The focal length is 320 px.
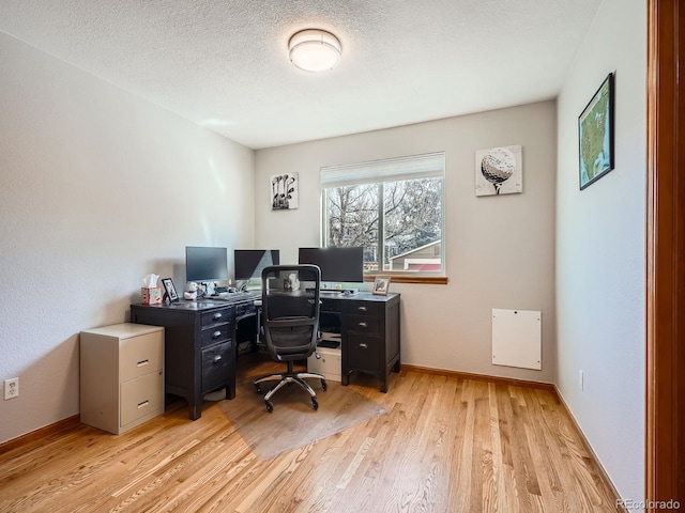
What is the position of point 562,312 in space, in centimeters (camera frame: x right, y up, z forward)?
(177, -45, 259)

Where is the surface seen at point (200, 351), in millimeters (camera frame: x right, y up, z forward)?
(-1060, -708, 2400)

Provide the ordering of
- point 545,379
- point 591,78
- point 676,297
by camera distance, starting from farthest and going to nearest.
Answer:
1. point 545,379
2. point 591,78
3. point 676,297

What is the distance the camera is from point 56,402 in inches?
86.6

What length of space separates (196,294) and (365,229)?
1885mm

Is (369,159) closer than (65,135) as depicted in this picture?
No

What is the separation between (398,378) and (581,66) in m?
2.84

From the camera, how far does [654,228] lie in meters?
1.20

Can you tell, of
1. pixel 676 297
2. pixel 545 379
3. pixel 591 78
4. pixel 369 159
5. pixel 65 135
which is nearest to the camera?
pixel 676 297

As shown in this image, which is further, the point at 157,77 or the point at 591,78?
the point at 157,77

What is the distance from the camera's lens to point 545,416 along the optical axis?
93.5 inches

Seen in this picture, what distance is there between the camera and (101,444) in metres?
2.05

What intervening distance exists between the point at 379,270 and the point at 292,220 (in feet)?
4.13

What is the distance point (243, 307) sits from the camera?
286 centimetres

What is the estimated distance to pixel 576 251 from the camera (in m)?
2.19

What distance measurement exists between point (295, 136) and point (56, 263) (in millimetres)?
2531

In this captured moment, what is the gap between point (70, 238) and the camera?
2283 millimetres

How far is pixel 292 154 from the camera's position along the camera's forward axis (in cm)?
398

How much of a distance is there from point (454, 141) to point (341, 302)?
194 centimetres

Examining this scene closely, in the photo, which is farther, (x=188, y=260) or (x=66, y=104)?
(x=188, y=260)

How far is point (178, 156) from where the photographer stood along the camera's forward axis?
311 centimetres

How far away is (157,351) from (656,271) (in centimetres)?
290

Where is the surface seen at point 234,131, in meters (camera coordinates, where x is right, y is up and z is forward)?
(-1.19, 1.38, 3.56)
